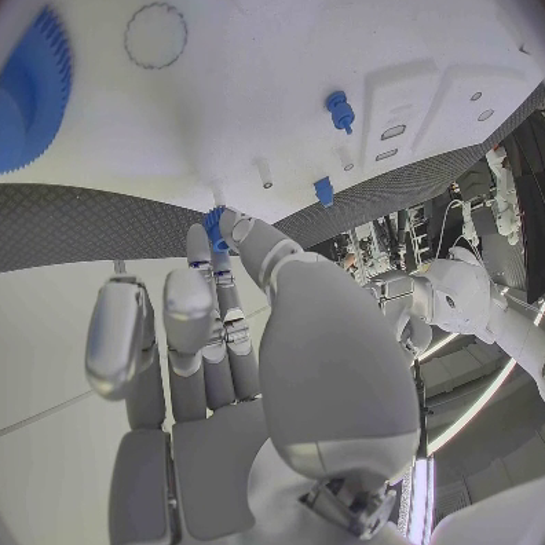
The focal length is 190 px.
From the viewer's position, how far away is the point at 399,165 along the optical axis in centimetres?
21.3

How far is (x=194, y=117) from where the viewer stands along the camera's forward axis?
0.282 feet

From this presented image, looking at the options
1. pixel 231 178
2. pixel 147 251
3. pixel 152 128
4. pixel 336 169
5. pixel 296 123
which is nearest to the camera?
pixel 152 128

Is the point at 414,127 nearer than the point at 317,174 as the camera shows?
Yes

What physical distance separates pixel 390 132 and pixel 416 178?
225mm

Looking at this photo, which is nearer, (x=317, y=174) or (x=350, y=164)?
(x=350, y=164)

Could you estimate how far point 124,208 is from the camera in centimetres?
13.2

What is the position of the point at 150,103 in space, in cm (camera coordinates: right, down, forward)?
(-5.9, -6.8, 6.6)

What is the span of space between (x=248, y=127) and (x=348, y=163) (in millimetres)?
102

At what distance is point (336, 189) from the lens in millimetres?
249

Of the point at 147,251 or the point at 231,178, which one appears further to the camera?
the point at 147,251

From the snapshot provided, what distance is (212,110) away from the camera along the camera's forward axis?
0.284ft

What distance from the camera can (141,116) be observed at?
69mm

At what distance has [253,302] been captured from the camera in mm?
1311

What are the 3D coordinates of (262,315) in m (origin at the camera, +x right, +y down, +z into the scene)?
(-0.075, 0.255, 1.343)

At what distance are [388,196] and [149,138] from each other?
1.403 ft

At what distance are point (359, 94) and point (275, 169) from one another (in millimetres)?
91

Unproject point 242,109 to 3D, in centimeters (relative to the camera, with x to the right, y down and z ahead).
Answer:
(-1.7, -7.7, 9.3)

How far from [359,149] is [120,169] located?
0.203 m

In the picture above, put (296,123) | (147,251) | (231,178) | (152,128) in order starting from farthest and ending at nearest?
1. (147,251)
2. (231,178)
3. (296,123)
4. (152,128)

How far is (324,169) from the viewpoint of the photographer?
19.0cm

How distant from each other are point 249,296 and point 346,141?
1.188 m

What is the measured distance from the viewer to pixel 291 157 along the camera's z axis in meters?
0.155
